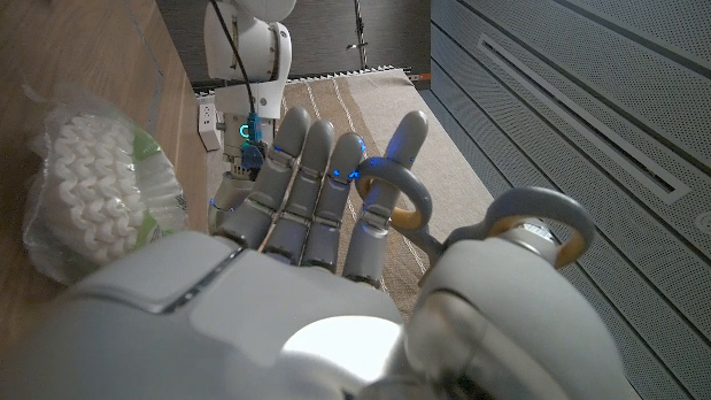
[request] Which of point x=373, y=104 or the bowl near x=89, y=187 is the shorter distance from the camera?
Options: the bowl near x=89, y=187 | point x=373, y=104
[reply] the bowl near x=89, y=187
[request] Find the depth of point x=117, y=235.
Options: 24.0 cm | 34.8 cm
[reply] 24.0 cm
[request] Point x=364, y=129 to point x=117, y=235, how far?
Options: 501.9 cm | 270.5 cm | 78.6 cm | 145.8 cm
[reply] 78.6 cm
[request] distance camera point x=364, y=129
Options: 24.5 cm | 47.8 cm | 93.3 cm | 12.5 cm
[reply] 93.3 cm
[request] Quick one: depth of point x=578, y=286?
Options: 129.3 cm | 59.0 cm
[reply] 129.3 cm
